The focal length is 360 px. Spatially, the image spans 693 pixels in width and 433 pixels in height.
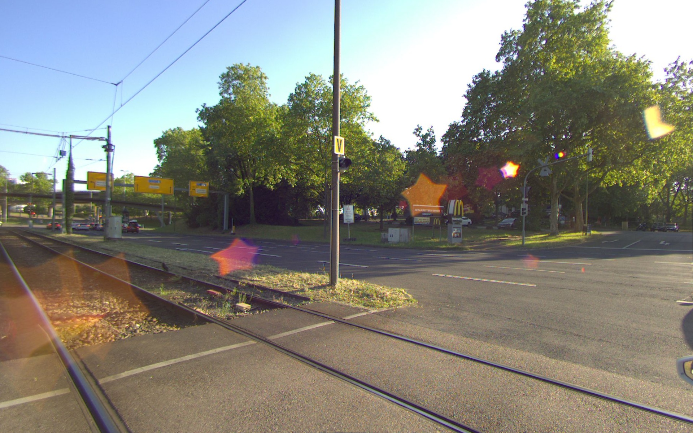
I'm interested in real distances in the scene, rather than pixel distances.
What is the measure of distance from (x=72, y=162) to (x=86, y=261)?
29643 mm

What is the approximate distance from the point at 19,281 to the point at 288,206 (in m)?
44.2

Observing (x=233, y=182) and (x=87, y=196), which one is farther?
(x=87, y=196)

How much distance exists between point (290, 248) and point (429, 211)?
1216cm

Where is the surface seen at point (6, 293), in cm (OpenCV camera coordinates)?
(-773, 162, 801)

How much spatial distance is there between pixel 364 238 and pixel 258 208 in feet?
86.7

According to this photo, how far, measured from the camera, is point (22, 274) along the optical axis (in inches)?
405

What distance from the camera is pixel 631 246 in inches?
960

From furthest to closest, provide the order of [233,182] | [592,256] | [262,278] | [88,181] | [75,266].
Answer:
[233,182], [88,181], [592,256], [75,266], [262,278]

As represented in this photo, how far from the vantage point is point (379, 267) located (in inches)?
519

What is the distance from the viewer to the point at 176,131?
6796 centimetres

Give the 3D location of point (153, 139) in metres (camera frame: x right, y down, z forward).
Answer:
(-40.83, -16.08, 74.33)

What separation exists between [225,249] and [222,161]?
3244 cm

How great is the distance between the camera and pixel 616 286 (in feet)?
30.9

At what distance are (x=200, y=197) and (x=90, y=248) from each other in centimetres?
4187

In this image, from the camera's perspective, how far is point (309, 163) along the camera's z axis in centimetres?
4195

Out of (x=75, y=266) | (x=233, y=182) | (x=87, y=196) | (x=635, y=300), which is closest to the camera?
(x=635, y=300)

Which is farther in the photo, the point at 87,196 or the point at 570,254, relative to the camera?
the point at 87,196

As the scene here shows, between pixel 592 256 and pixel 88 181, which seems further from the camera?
pixel 88 181

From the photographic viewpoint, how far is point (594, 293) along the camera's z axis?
27.2 feet

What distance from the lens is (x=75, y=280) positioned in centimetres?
959

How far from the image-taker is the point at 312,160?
3703 centimetres

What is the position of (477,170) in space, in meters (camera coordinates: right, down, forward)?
(12.34, -4.44, 34.10)
